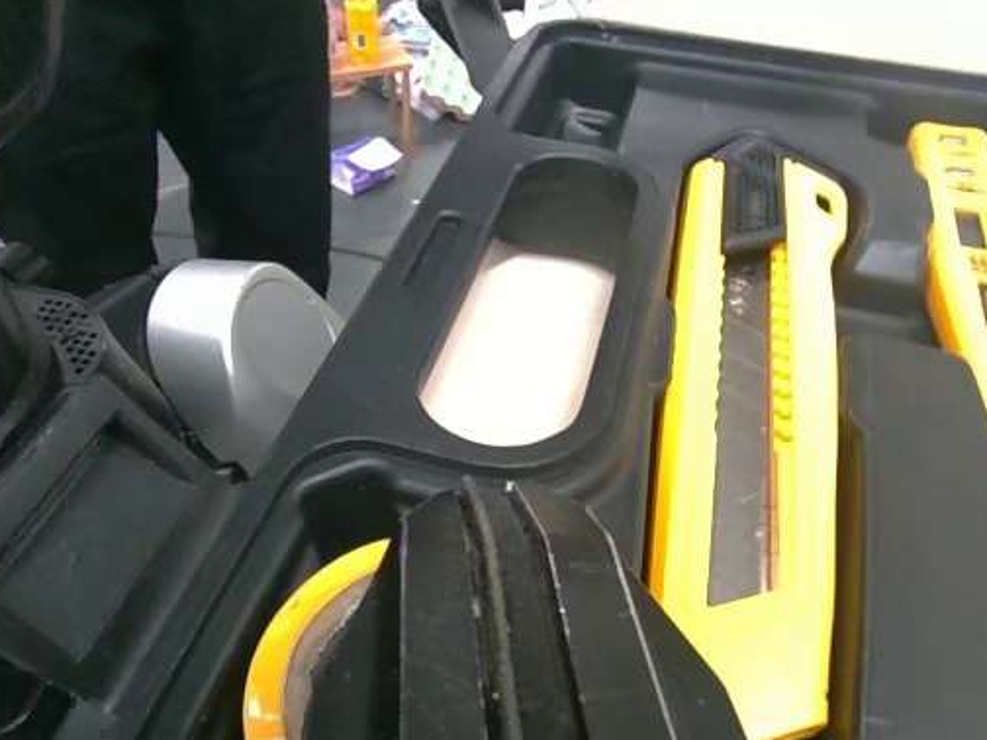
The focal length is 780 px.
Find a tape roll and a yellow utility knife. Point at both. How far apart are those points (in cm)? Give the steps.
Tape roll: pixel (312, 617), depth ≈ 8.6 cm
Yellow utility knife: pixel (743, 555), depth ≈ 11.4 cm
Gap in the image plane ≈ 5.9 cm
Depth gap = 11.4 - 8.6 = 2.8 cm
Total distance = sqrt(gap in the image plane^2 + depth gap^2) = sqrt(5.9^2 + 2.8^2) = 6.5 cm
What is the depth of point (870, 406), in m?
0.125
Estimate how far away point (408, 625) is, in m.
0.067
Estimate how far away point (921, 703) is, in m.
0.092
